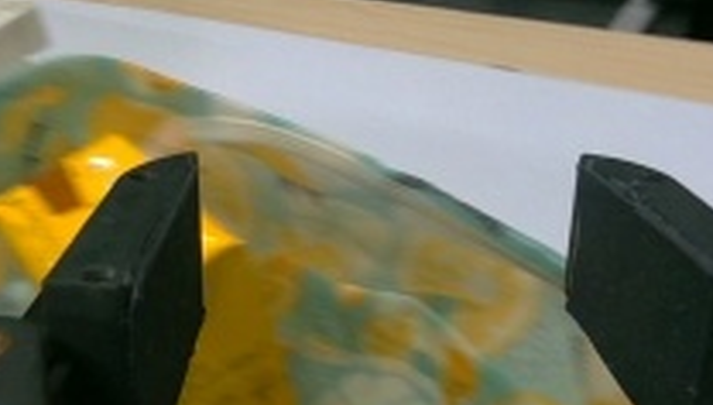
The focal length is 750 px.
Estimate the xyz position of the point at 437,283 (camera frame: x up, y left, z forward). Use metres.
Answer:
(-0.023, -0.023, 0.217)

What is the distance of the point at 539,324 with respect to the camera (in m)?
0.203

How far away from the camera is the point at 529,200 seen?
32.8 centimetres

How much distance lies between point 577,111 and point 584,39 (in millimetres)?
107

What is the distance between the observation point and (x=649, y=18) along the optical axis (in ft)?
5.318

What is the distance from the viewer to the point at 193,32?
486 millimetres

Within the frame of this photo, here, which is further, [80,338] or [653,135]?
[653,135]

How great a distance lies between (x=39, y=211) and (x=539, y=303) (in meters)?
0.133

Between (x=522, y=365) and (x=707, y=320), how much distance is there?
0.132 meters

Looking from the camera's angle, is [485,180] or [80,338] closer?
[80,338]

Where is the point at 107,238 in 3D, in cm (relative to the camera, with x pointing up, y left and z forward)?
(-0.4, 2.6, 7.7)

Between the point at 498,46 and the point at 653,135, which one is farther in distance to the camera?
the point at 498,46

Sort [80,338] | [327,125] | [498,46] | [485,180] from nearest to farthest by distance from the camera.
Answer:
[80,338] < [485,180] < [327,125] < [498,46]

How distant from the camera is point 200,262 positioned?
0.096 metres

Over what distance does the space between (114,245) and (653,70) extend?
40.2 cm

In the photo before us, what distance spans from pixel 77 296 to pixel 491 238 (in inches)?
5.93

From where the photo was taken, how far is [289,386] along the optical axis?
20.6 cm

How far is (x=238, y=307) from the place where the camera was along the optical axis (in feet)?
0.587

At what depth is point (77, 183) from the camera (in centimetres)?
19.1

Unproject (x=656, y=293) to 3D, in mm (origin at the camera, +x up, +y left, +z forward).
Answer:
(-10, -32, 83)

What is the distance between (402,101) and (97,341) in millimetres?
338

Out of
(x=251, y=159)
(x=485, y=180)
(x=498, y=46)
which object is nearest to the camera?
(x=251, y=159)

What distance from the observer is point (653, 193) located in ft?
0.290
